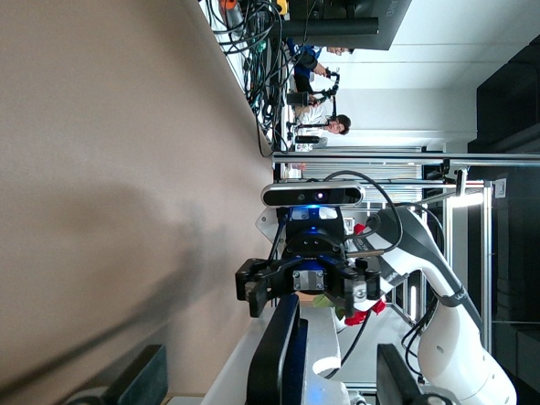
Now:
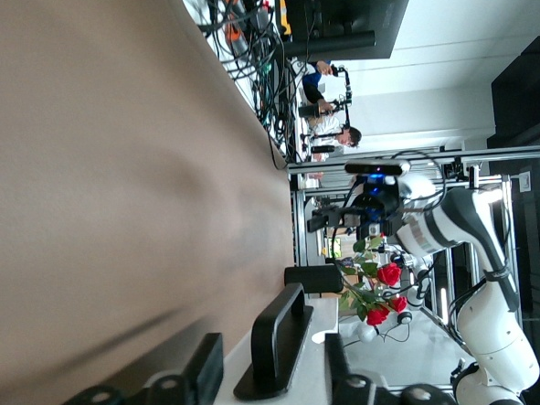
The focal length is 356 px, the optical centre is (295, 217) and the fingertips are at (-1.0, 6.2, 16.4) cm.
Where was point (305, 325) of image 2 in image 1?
[302, 349]
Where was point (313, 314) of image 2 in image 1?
[309, 332]
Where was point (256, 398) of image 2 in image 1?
out of view
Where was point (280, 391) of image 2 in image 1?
out of view
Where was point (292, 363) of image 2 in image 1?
out of view
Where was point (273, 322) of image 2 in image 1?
[277, 362]
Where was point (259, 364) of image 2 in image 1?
out of view
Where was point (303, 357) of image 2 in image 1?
[306, 397]
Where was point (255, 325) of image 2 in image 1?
[253, 366]
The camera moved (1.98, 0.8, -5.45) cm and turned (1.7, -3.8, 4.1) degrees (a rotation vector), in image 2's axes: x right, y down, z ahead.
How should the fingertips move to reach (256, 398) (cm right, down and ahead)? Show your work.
In image 1: out of view, so can't triangulate
Depth by eye ≈ 18.7 cm
Right of the camera = (x − centre x) × depth ÷ focal length = (256 − 295) × 18.7 ÷ 356 = -2.0 cm
Down from the camera = (y − centre y) × depth ÷ focal length = (398 − 217) × 18.7 ÷ 356 = 9.5 cm
Offset = (right, down, depth) − fingertips = (-2.0, 9.5, 18.7) − (-1.0, 6.2, 16.4) = (-1.0, 3.3, 2.3) cm
Between the fingers? no
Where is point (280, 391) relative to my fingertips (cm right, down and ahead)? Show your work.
In image 1: out of view, so can't triangulate
Depth by eye ≈ 18.7 cm
Right of the camera ≈ -0.8 cm
Down from the camera ≈ 9.3 cm
Offset = (right, down, depth) − fingertips = (-0.8, 9.3, 18.7) − (-1.0, 6.2, 16.4) = (0.2, 3.1, 2.3) cm
Between the fingers? no
